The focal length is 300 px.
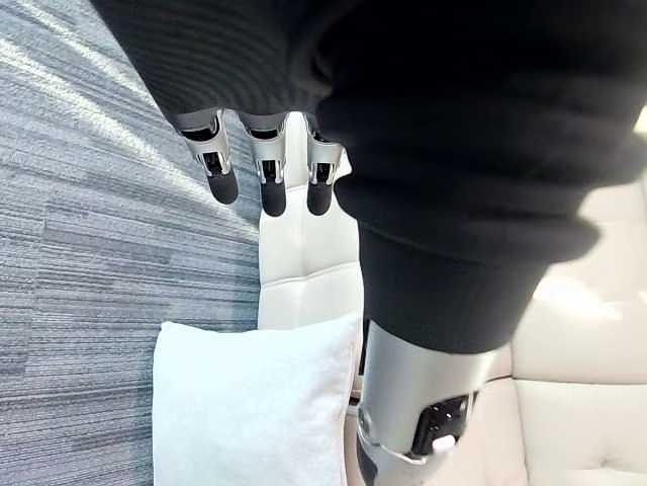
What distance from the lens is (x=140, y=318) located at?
0.523 meters

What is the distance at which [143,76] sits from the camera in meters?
0.075

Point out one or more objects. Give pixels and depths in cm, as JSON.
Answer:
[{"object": "white cushion", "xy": [248, 411], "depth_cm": 42.6}]

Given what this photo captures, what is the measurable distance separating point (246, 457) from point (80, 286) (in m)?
0.363

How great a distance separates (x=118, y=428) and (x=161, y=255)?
0.933 feet

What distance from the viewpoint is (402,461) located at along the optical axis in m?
0.069

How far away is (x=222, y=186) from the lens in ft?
0.525

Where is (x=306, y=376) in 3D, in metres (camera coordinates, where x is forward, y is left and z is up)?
(0.403, 0.033, -0.163)

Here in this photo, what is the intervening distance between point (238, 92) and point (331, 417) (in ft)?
1.278

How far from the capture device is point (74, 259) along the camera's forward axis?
47.9 centimetres

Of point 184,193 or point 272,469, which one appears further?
point 184,193

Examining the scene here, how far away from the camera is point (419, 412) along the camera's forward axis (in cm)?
6.4

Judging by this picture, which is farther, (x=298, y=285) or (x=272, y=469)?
(x=298, y=285)

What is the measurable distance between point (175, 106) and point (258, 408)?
0.423 meters

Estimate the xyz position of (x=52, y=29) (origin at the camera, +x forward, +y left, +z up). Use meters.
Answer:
(0.505, 0.474, 0.377)

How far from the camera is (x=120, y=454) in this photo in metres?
0.475

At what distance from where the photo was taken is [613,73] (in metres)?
0.043

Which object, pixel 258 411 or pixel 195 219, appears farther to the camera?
pixel 195 219
